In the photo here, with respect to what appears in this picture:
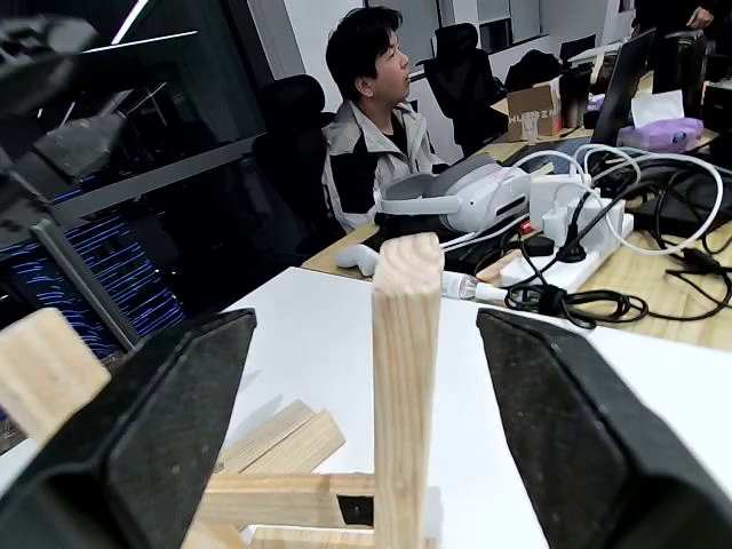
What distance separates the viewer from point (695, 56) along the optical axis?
71.5cm

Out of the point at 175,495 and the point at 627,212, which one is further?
the point at 627,212

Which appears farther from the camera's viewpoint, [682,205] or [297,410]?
[682,205]

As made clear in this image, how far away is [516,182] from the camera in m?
0.550

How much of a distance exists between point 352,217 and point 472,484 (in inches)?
32.73

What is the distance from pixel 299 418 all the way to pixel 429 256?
291 millimetres

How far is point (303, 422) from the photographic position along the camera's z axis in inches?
13.40

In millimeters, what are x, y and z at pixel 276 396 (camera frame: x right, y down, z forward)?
(-106, 121, 415)

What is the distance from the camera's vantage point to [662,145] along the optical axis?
71.2 centimetres

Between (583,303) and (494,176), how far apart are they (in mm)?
250

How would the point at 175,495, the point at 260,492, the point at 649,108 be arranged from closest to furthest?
1. the point at 175,495
2. the point at 260,492
3. the point at 649,108

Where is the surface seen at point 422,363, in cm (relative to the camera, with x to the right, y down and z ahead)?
(1.6, 1.9, 9.8)

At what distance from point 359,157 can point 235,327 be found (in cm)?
96.8

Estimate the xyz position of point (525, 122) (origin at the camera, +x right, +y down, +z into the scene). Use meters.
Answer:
(0.513, -0.551, 1.115)

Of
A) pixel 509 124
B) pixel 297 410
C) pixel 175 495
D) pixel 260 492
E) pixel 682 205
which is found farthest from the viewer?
pixel 509 124

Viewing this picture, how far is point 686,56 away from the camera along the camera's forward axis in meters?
0.714

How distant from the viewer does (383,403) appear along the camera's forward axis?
0.349 feet

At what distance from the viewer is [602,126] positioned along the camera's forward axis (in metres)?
0.702

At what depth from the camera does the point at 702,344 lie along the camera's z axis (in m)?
0.329

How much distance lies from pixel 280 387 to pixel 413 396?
1.165ft

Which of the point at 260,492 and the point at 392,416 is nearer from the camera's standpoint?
the point at 392,416

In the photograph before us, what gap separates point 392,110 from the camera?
1.010m

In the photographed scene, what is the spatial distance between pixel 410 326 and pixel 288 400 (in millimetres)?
345
